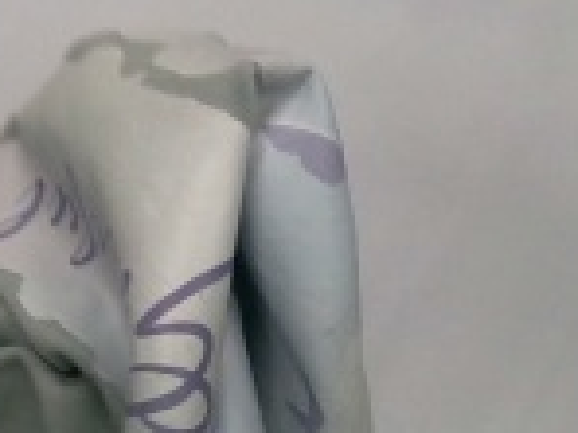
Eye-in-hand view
[request] Is the surface at column 572, row 169 in front of the cloth located at column 197, row 259, as seen from the camera? Return a boolean.
[reply] false
[request] depth from camera for the surface at column 345, row 5
Answer in a sentence.
[reply] The distance between the camera and the surface at column 345, row 5 comes out to 0.360 m.
[request] What is the depth value of the surface at column 439, row 415? Answer in a sentence.
[reply] In this image, the depth of the surface at column 439, row 415 is roughly 0.275 m.
[request] Estimate the camera's range to the surface at column 365, row 44. Answer in a sentence.
[reply] Relative to the camera, the surface at column 365, row 44 sits at a depth of 0.352 m.
[request] Estimate the camera's range to the surface at column 185, row 177. Answer in a sentence.
[reply] The depth of the surface at column 185, row 177 is 0.095 m.
[request] Say whether the surface at column 298, row 239 is located less than 0.22 m from the camera that shot this. Return a boolean.
[reply] true
[request] At what distance from the camera does the surface at column 158, row 353 appear? Answer in a sentence.
[reply] From where the picture was taken, the surface at column 158, row 353 is about 0.089 m away.
